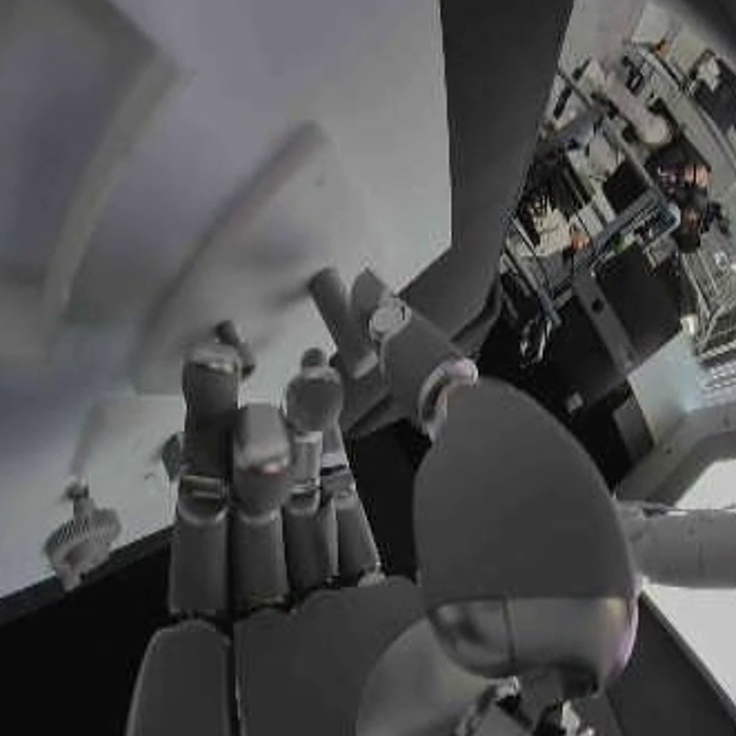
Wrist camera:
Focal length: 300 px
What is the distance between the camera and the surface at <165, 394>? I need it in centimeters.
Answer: 13.0 centimeters.
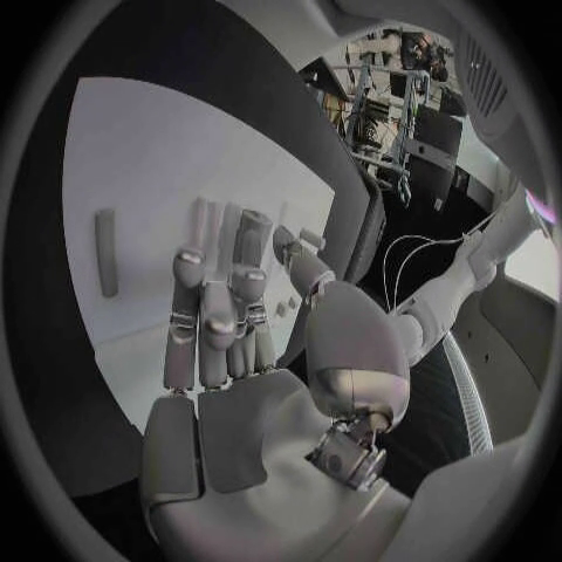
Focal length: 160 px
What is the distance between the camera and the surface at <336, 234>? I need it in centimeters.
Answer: 40.7 centimeters.
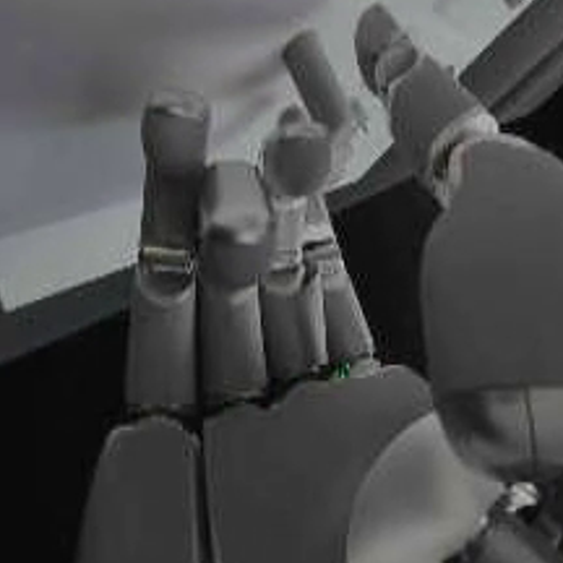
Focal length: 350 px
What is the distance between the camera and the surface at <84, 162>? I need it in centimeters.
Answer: 12.2 centimeters.
